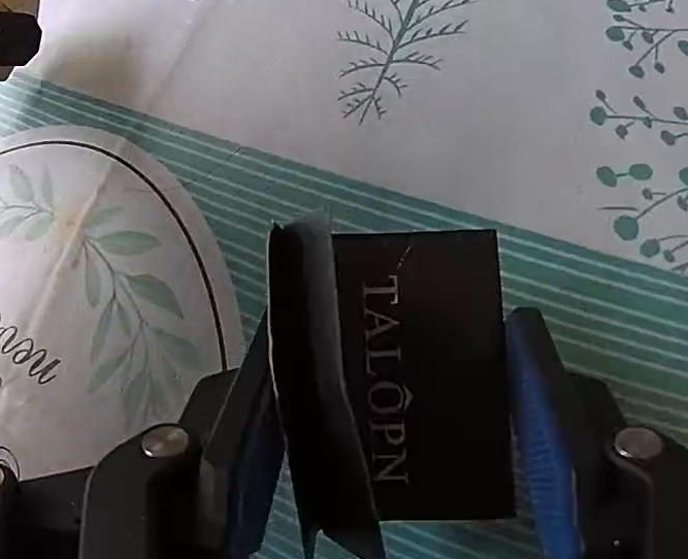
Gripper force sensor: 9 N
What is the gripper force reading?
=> 9 N
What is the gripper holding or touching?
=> A small black box
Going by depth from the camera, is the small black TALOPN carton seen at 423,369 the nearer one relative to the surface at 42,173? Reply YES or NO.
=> YES
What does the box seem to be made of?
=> Thin cardboard
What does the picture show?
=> A gripper with black and blue fingers is around a small black box with an open flap, above a white and green surface printed with leafy plants.
